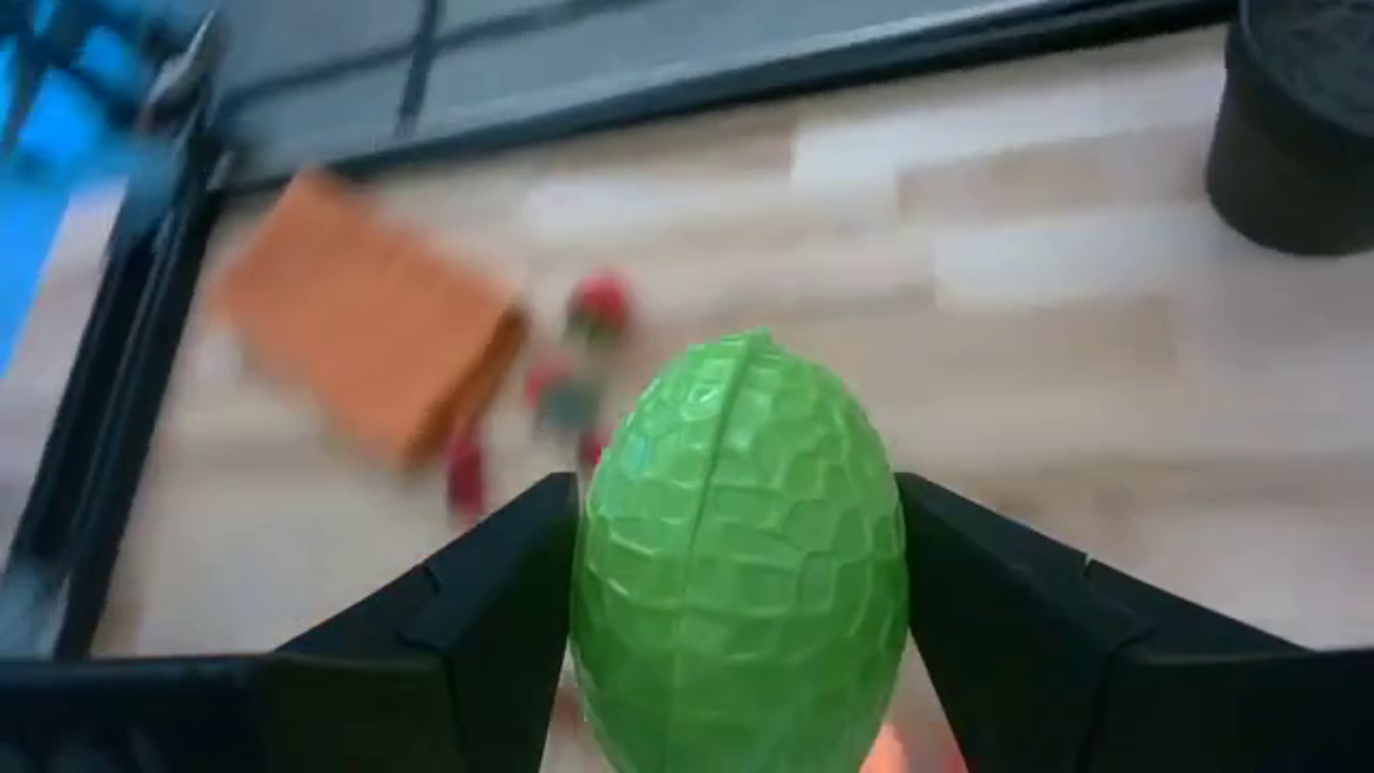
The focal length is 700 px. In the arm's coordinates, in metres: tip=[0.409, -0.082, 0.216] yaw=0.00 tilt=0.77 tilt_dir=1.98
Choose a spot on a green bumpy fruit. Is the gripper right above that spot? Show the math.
Green bumpy fruit: pixel (741, 535)
Spot straight below the gripper: (751, 502)
Error right in the image ≈ 0.005 m
Error up in the image ≈ -0.008 m
Image right, in the arm's axes = (cos(yaw), sin(yaw)) = (cos(0.00), sin(0.00)) = (1.000, 0.000)
Image up, in the arm's axes = (-sin(yaw), cos(yaw)) = (0.000, 1.000)
Move = error right * image right + error up * image up = 0.005 * (1.000, 0.000) + (-0.008) * (0.000, 1.000) = (0.005, -0.008) m
Goal = tip + move = (0.409, -0.082) + (0.005, -0.008) = (0.414, -0.090) m
Length of the move = sqrt(0.005^2 + (-0.008)^2) = 0.009 m
Lined up (within 0.02 m)? 0.009 < 0.02, so yes
